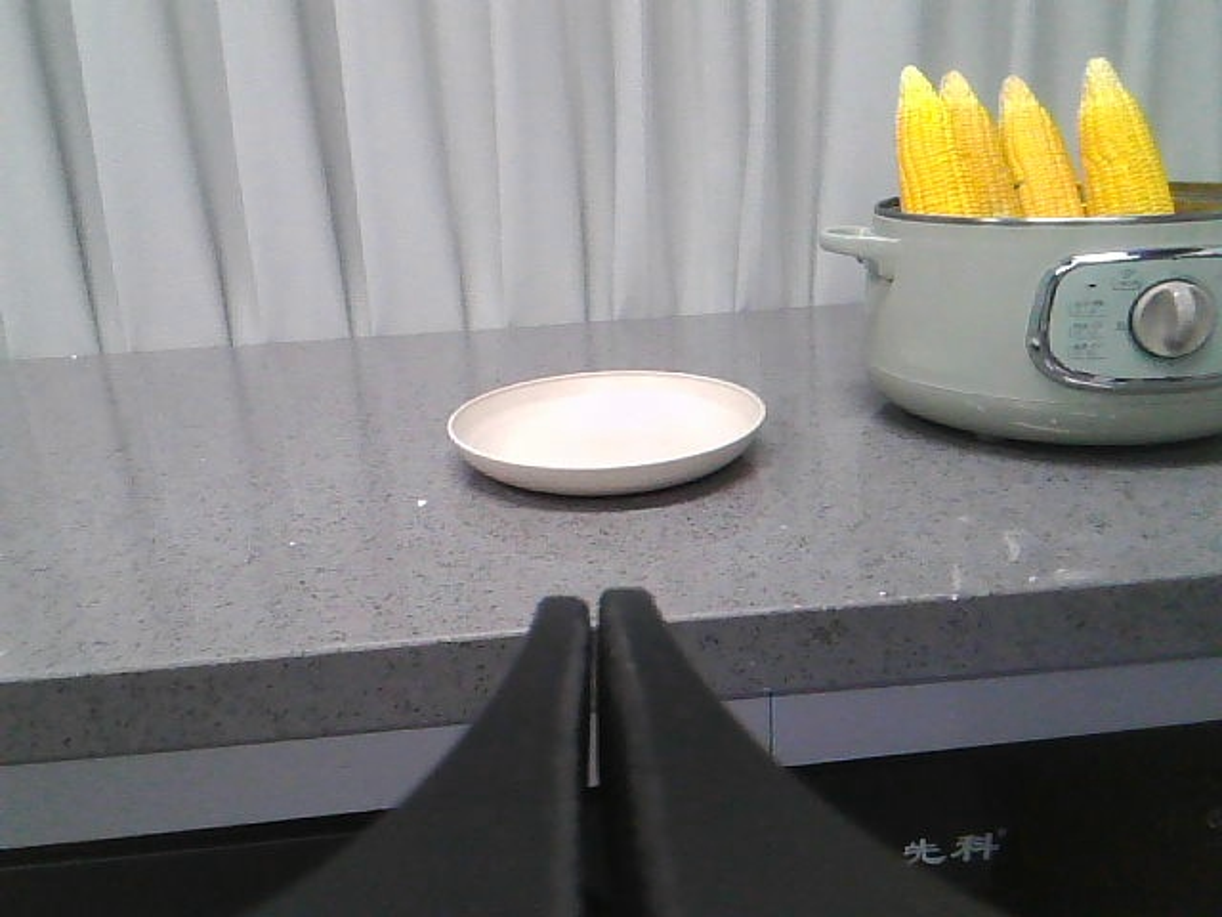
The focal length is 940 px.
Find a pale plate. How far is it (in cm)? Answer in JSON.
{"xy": [621, 430], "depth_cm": 62.6}
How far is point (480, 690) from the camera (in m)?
0.405
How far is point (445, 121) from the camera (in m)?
0.963
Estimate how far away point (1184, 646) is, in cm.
42.5
